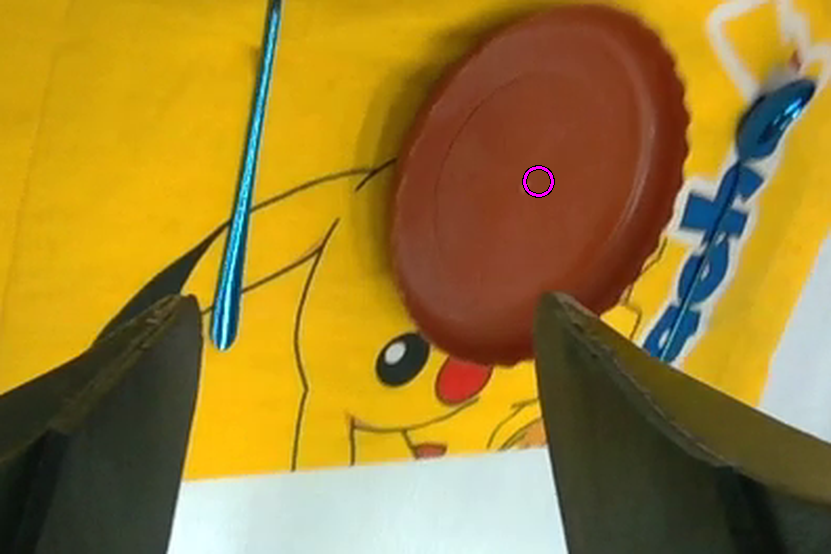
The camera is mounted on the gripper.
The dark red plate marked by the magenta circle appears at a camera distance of 15.2 in.
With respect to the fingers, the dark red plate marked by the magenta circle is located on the right.
